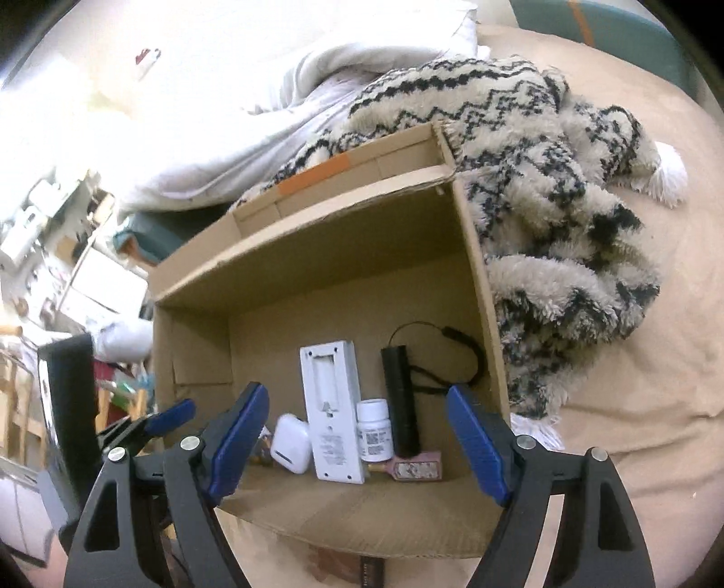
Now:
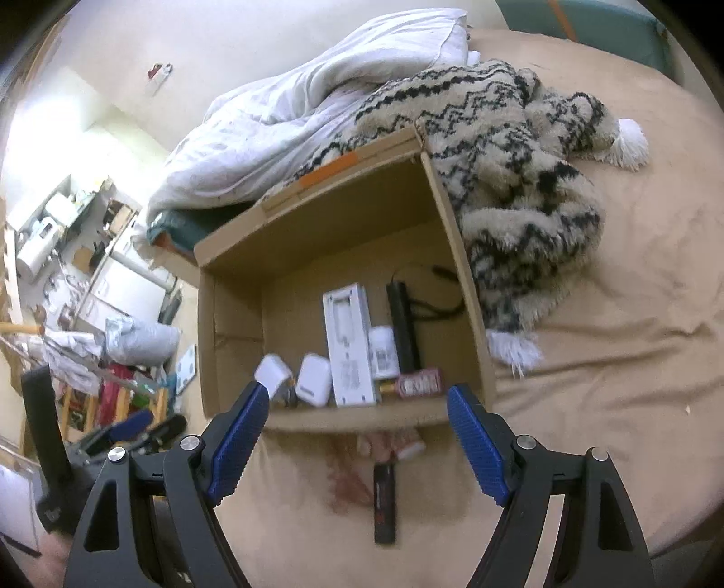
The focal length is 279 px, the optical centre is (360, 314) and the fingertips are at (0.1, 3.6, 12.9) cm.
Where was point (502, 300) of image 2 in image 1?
[527, 375]
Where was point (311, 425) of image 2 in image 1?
[286, 512]
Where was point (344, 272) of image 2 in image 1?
[328, 317]
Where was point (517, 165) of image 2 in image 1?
[566, 200]
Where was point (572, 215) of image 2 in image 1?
[632, 284]
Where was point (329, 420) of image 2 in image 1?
[306, 504]
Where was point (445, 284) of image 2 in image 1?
[457, 350]
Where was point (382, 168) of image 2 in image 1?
[399, 196]
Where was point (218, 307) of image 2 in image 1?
[177, 352]
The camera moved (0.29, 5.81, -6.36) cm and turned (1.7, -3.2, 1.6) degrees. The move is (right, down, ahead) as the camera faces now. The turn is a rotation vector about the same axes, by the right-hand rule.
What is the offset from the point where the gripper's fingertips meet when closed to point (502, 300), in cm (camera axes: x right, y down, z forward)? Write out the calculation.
In image 1: (527, 375)
Lens distortion: too large to triangulate
Depth by eye: about 22.3 cm
Right of the camera: about 12.6 cm
Down from the camera: about -1.3 cm
From the fingertips = (right, down, depth) - fingertips = (12.6, -1.3, 22.3) - (0.1, 3.6, 12.9) = (12.5, -4.9, 9.4) cm
Between the fingers? no
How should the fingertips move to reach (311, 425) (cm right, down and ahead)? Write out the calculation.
In image 1: (286, 512)
Lens distortion: too large to triangulate
Depth by eye: about 19.7 cm
Right of the camera: about -3.6 cm
Down from the camera: about 8.4 cm
From the fingertips = (right, down, depth) - fingertips = (-3.6, 8.4, 19.7) - (0.1, 3.6, 12.9) = (-3.7, 4.8, 6.8) cm
Between the fingers? no
